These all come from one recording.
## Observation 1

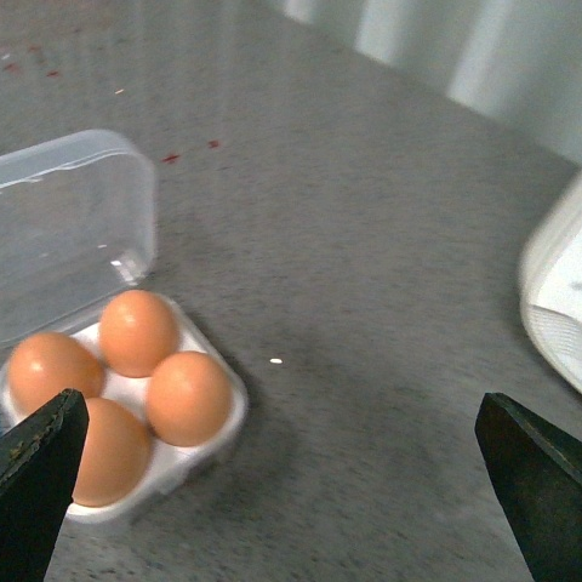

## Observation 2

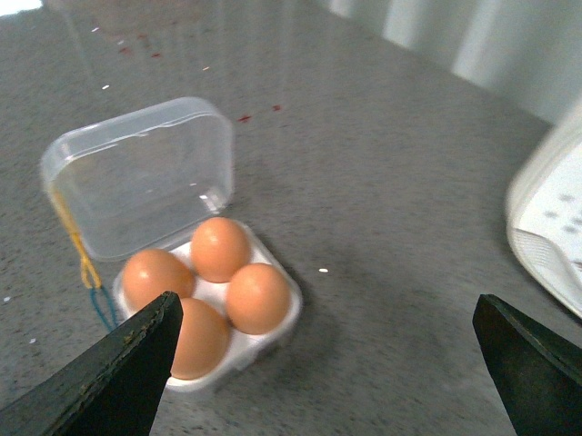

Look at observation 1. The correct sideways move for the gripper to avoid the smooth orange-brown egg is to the right.
